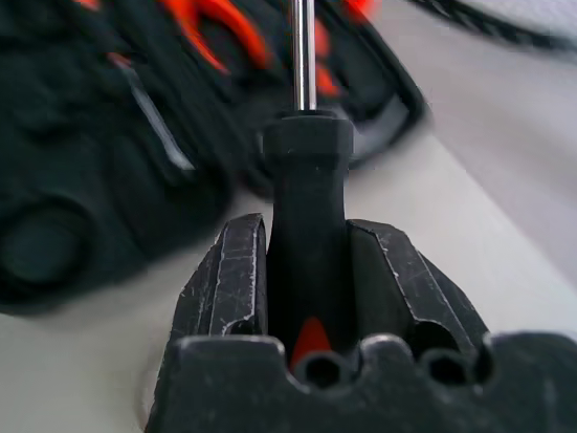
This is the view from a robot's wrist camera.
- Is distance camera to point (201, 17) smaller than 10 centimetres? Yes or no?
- No
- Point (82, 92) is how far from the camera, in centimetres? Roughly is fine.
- Estimated at 24 centimetres.
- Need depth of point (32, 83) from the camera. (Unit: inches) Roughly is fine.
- Close to 10 inches.
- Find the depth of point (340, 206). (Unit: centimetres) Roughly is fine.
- Roughly 10 centimetres from the viewpoint.
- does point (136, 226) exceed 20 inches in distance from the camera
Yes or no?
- No
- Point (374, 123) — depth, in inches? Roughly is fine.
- Around 11 inches.
